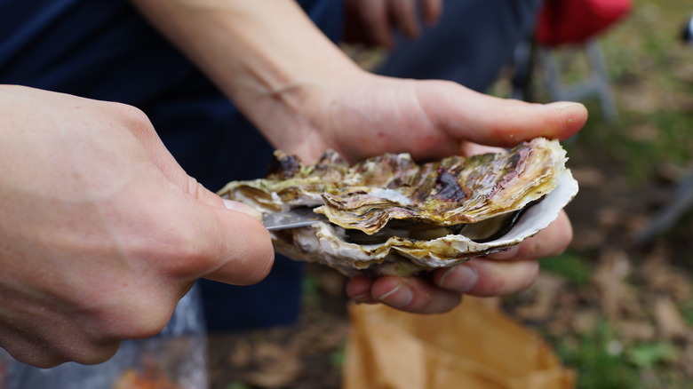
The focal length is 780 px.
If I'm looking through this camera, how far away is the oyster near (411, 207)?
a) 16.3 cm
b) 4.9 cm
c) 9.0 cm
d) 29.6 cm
d)
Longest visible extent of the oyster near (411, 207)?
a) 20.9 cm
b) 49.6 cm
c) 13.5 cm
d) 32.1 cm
c)
